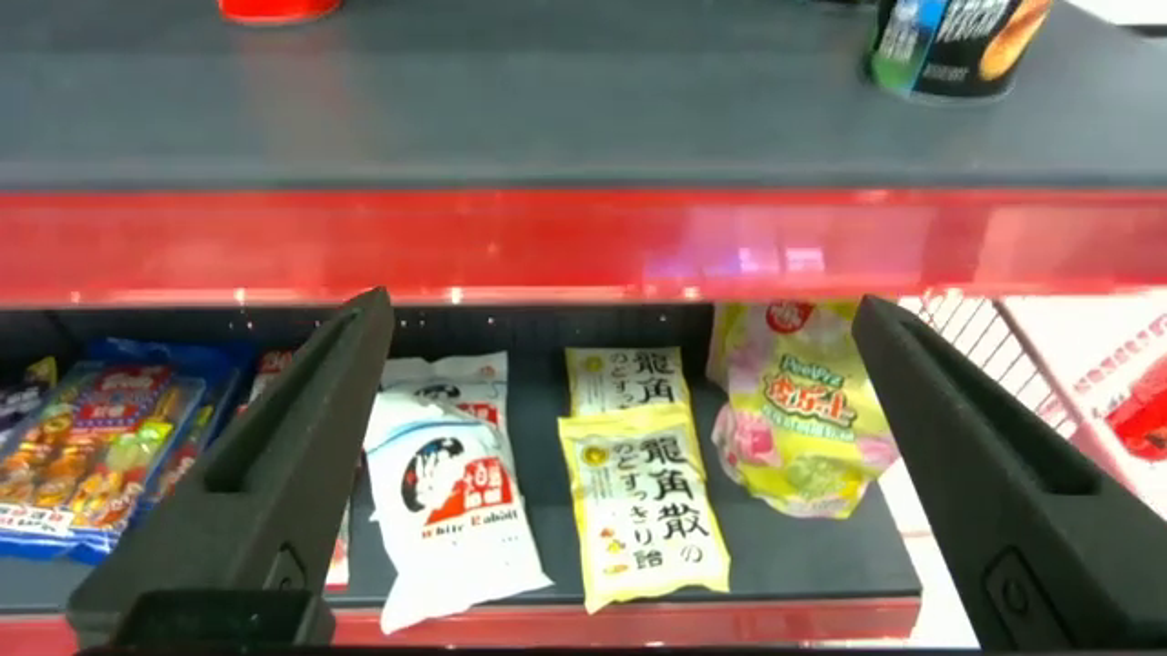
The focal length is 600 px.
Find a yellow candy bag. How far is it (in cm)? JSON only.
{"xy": [653, 553], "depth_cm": 48.8}
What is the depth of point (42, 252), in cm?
20.9
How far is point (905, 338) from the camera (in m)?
0.114
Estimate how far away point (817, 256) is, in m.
0.216
